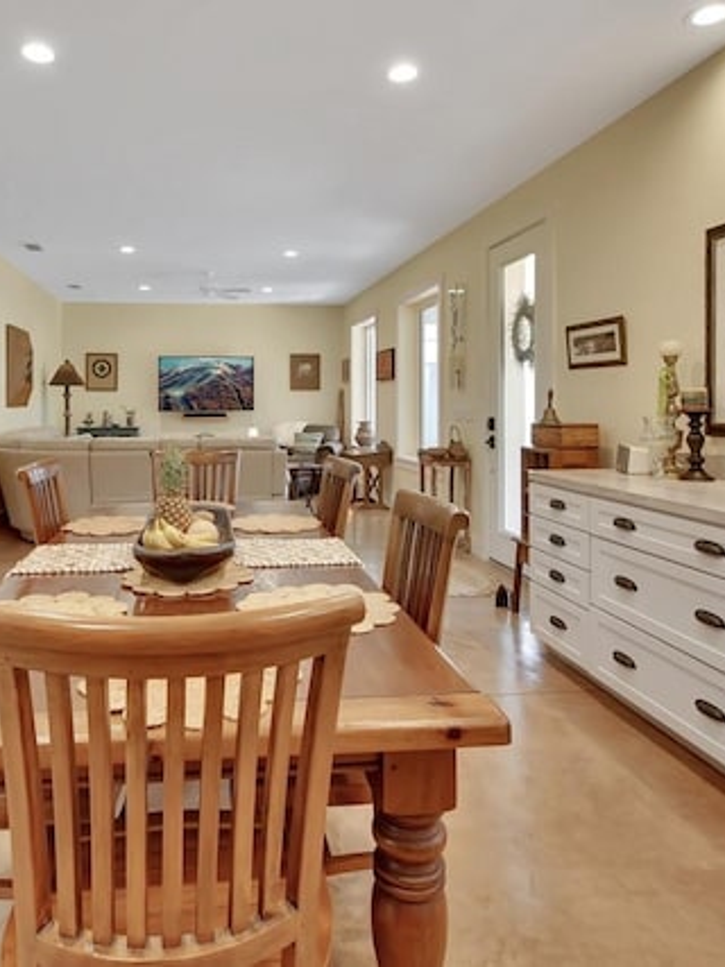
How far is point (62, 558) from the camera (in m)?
1.959
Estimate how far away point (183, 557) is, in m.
1.643
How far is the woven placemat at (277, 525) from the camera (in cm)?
251.8
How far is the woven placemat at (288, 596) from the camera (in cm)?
152.4
